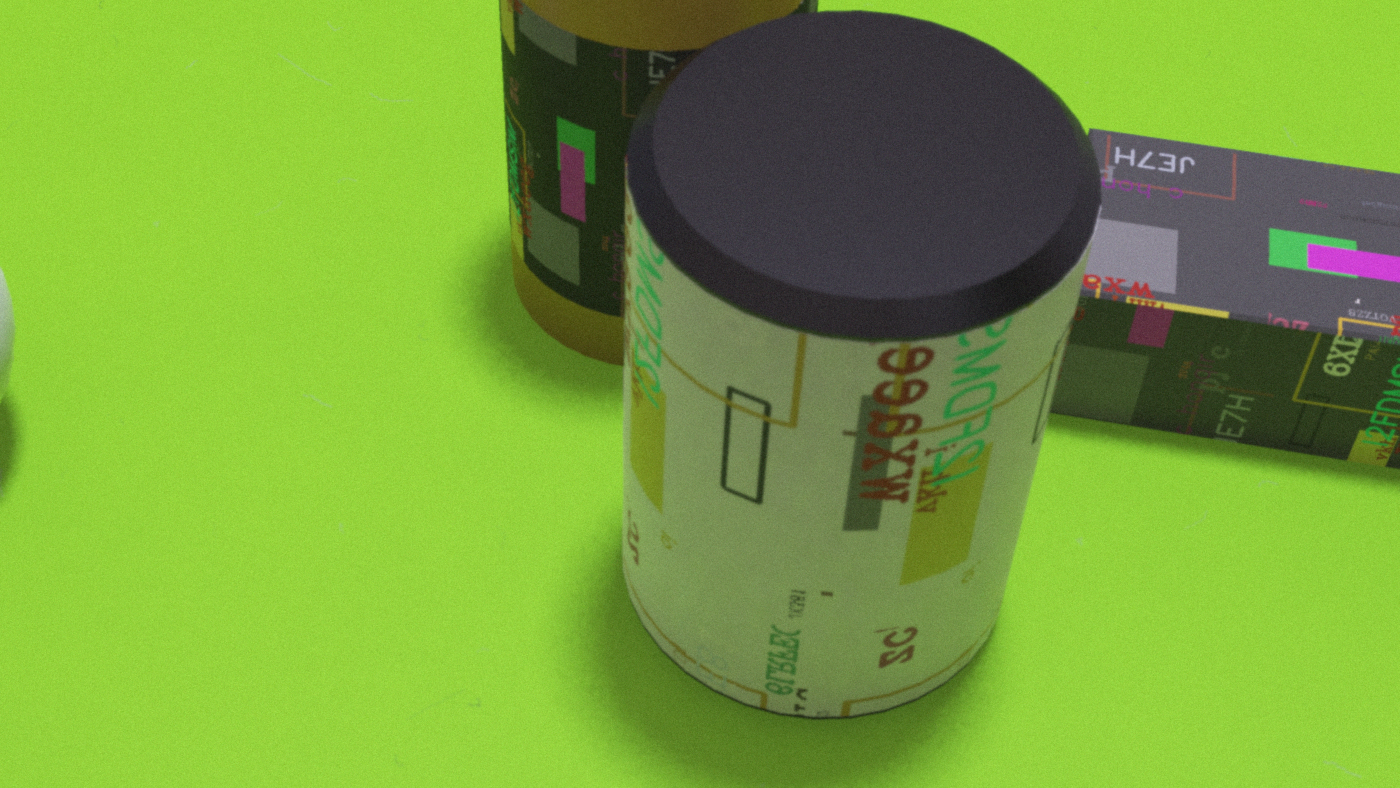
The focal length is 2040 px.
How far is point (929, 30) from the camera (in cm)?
33.4
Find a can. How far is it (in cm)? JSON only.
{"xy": [841, 351], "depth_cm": 29.7}
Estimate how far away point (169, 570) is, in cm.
39.3
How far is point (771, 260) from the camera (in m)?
0.298
